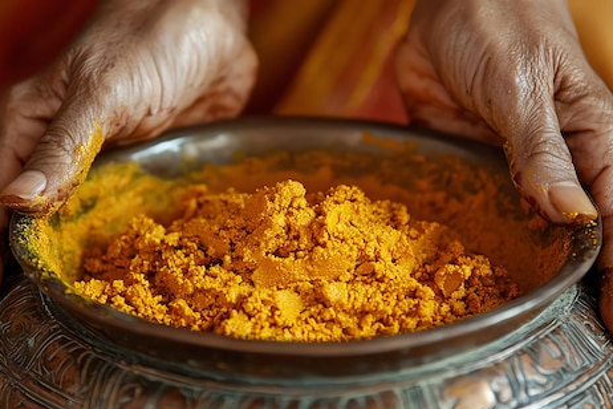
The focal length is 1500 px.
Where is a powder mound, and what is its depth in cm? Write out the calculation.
Pixel: (293, 268)
Edge pixels: (86, 260), (508, 276)
Size in pixels = sqrt((508 - 86)^2 + (276 - 260)^2) = 422 px
Actual size: about 16.1 cm
Depth = focal length * actual size / size in pixels = 1500 * 16.1 / 422 = 57.2 cm
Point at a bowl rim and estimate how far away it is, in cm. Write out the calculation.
Pixel: (316, 351)
Edge pixels: (17, 259), (599, 251)
Size in pixels = sqrt((599 - 17)^2 + (259 - 251)^2) = 582 px
Actual size: about 19.5 cm
Depth = focal length * actual size / size in pixels = 1500 * 19.5 / 582 = 50.3 cm
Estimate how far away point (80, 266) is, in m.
0.615
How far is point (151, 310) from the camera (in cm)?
55.2
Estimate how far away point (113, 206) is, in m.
0.636
